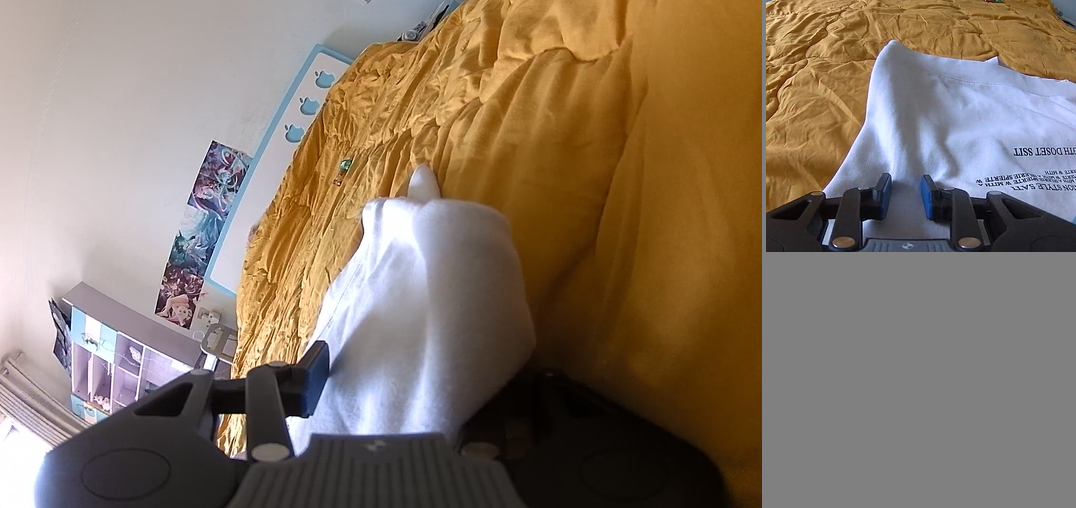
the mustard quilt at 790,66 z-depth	11.3 inches
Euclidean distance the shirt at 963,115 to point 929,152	2.5 inches
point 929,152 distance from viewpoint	6.8 inches
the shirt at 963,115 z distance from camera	8.5 inches
